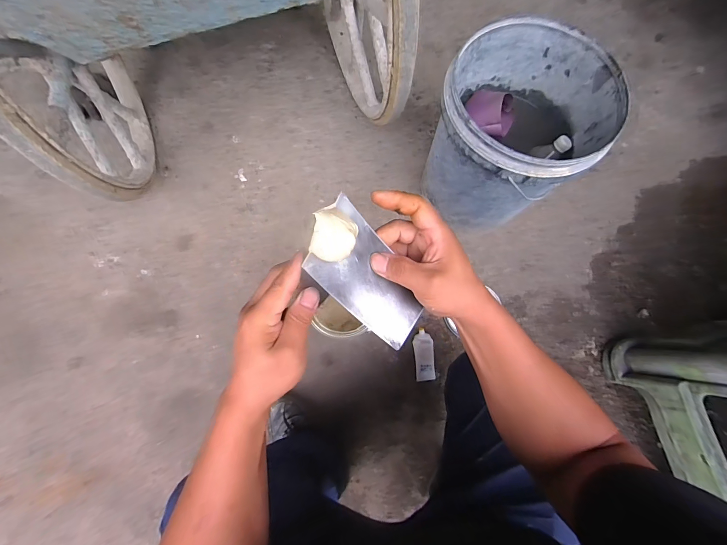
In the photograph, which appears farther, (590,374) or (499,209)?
(590,374)

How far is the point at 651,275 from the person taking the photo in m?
0.899

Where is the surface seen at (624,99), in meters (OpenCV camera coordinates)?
(0.455, -0.302, 0.575)

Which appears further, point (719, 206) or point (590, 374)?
point (719, 206)

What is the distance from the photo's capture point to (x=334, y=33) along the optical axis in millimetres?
972

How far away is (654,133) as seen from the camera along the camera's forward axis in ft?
3.291

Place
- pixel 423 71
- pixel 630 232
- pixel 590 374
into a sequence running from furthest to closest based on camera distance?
pixel 423 71 > pixel 630 232 > pixel 590 374

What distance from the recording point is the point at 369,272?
30.6cm

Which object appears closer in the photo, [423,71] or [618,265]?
[618,265]

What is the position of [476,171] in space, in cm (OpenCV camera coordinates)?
(21.4, -19.2, 62.7)

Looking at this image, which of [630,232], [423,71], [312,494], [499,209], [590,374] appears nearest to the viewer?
[312,494]

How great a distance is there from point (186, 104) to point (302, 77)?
36.2 cm

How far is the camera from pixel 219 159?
0.950m

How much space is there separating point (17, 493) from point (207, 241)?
720mm

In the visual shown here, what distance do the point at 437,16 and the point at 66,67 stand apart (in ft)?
3.537

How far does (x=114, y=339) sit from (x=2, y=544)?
0.483 m

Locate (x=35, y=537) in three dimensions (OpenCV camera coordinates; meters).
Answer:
(-0.732, 0.592, 0.735)

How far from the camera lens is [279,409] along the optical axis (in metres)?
0.747

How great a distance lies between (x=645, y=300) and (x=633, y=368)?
0.232 metres

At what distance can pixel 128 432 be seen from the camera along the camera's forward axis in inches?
31.12

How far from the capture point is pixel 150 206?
3.037 ft

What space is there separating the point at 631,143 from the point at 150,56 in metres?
1.544

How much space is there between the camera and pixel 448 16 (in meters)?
1.097
